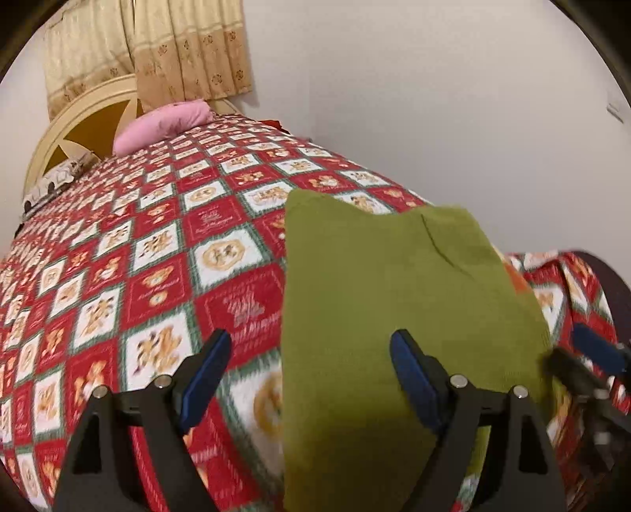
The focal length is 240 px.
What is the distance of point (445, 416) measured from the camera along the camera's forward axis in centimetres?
5.8

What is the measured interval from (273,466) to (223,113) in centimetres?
181.7

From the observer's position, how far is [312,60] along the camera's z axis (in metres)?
1.310

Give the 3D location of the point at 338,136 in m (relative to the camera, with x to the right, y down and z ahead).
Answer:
(0.224, -0.980, 1.589)

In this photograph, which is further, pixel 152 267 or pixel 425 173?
pixel 425 173

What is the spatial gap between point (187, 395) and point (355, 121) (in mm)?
1716

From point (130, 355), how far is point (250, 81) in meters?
1.844

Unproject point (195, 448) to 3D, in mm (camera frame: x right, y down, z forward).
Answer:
(-77, 123, 116)

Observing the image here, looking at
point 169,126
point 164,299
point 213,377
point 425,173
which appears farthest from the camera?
point 425,173

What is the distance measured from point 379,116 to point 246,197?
1.291m

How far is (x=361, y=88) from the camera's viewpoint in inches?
46.58

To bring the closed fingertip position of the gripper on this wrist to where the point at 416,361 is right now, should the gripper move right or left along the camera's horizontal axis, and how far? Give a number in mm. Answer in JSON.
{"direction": "right", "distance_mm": 43}

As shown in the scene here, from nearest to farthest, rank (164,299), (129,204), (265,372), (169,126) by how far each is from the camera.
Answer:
(265,372) → (164,299) → (129,204) → (169,126)

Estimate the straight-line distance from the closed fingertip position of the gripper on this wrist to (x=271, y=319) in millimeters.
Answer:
72

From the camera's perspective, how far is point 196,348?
17.6 centimetres

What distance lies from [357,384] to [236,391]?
86 mm

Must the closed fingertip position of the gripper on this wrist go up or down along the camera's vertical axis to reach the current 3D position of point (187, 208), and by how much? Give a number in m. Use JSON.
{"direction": "up", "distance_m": 0.134}

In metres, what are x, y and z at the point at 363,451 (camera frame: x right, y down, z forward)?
(0.028, 0.095, 0.096)

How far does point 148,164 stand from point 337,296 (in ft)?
2.561

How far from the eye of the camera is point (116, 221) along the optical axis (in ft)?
1.164

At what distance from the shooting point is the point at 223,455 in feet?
0.376

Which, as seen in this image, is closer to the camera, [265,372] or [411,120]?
[265,372]

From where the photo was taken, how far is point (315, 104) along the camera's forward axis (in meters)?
1.575

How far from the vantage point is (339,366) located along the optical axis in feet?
0.427

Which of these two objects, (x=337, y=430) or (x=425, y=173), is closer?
(x=337, y=430)

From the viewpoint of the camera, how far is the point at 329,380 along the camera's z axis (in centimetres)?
12.4

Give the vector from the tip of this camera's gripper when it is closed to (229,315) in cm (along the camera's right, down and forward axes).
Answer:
(-6.9, 0.7, 7.1)
